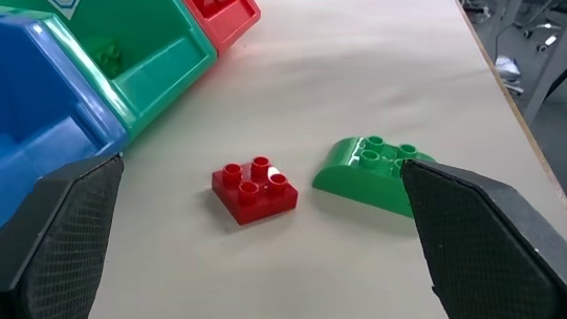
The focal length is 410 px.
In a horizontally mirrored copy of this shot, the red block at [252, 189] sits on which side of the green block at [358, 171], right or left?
right
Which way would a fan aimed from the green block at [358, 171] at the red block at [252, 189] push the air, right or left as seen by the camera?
left
